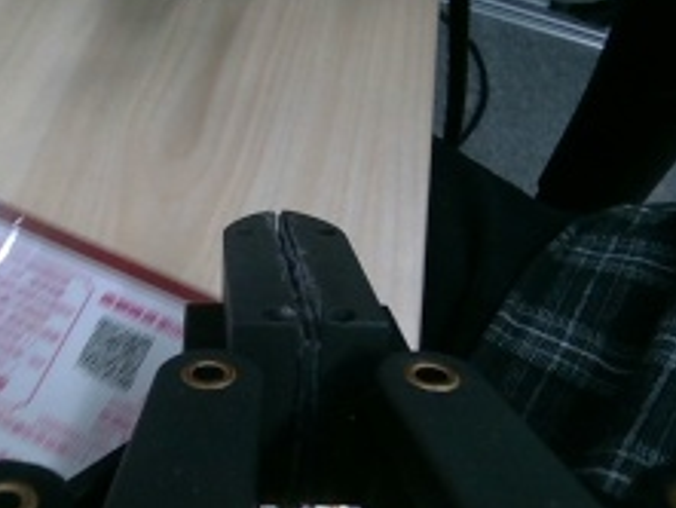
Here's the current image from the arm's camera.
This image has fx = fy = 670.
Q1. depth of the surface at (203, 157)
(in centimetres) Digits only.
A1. 17.7

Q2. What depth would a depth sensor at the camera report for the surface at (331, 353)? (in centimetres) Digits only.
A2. 7.9

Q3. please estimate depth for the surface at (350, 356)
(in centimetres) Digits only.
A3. 8.0

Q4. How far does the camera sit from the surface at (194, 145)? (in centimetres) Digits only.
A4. 17.9

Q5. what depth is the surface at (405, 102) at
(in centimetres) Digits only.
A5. 21.1

